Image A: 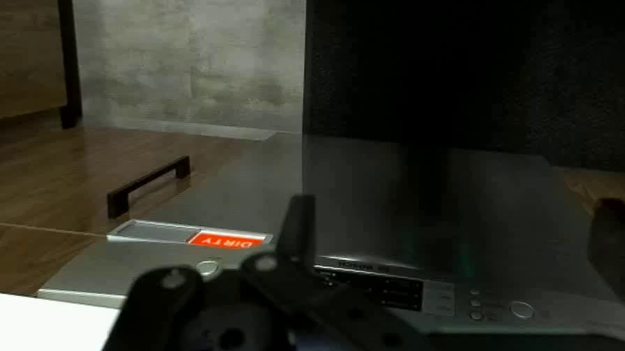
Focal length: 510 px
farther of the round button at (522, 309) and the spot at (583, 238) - the spot at (583, 238)
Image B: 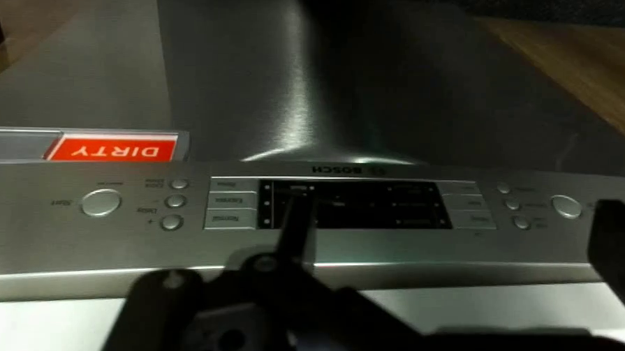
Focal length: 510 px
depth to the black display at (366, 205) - 32.0 cm
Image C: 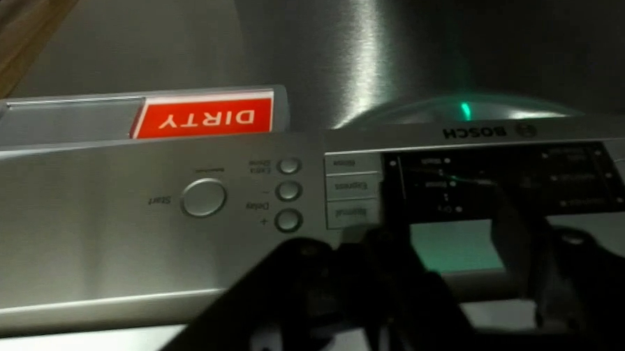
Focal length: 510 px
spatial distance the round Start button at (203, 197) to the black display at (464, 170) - 12.9 cm
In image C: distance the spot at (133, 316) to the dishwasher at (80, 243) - 4.3 cm
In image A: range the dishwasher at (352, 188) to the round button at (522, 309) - 37.5 cm
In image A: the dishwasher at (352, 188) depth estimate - 78.5 cm
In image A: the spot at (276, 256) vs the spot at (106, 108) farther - the spot at (106, 108)
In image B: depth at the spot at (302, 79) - 52.5 cm
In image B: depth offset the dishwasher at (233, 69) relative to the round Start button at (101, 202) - 22.2 cm
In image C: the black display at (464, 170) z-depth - 25.2 cm
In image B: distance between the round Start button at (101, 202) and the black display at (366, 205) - 15.5 cm
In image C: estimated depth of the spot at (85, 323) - 23.0 cm
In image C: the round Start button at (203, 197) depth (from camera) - 25.2 cm
